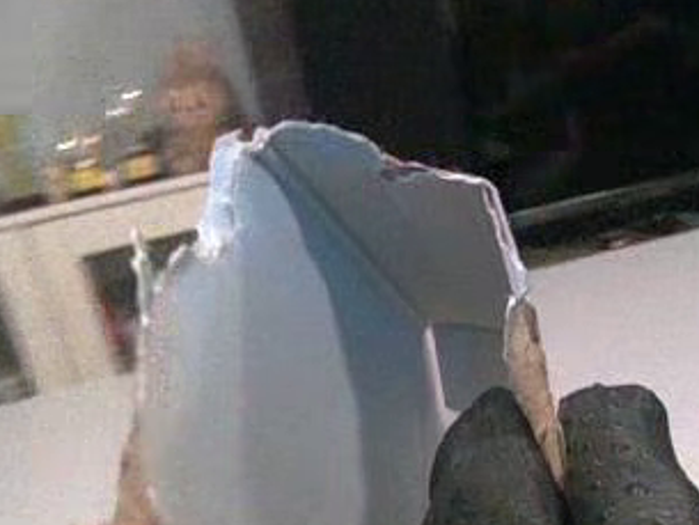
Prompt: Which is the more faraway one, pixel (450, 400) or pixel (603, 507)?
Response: pixel (450, 400)

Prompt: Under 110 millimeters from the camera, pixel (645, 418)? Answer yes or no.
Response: yes

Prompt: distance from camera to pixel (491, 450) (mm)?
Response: about 77 millimeters

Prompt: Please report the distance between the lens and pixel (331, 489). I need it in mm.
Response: about 117 millimeters

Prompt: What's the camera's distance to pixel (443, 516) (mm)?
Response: about 71 millimeters

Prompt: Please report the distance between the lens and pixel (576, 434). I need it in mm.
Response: about 79 millimeters

